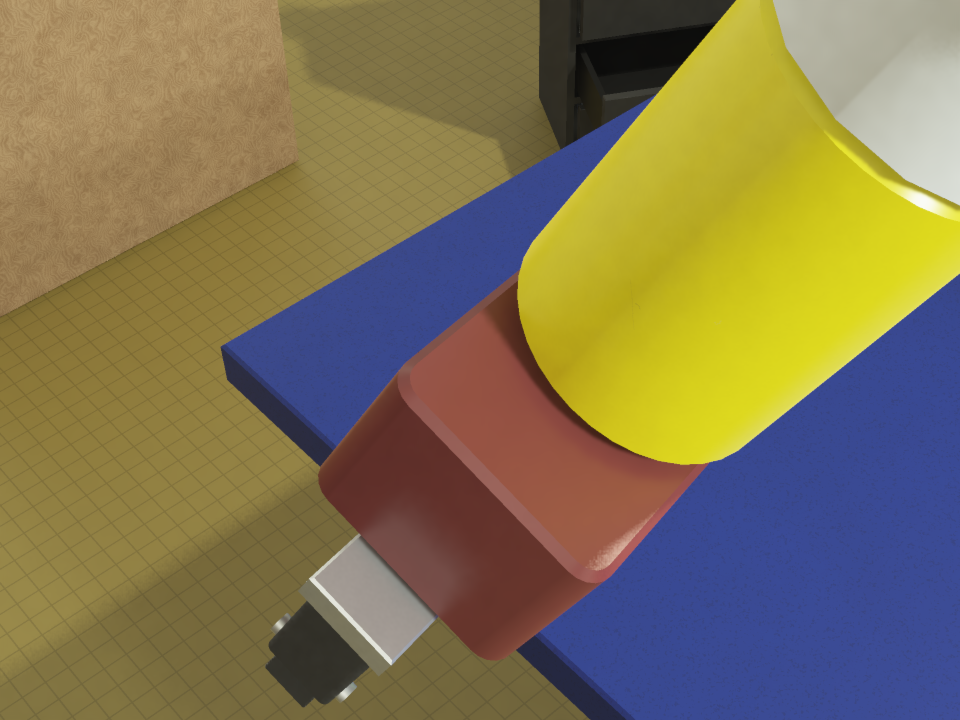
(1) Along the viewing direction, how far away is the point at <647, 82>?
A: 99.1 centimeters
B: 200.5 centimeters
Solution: B
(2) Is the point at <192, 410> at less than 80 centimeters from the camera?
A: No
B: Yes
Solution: A
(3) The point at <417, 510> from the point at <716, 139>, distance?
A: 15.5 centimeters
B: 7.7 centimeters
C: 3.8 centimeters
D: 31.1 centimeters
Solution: B
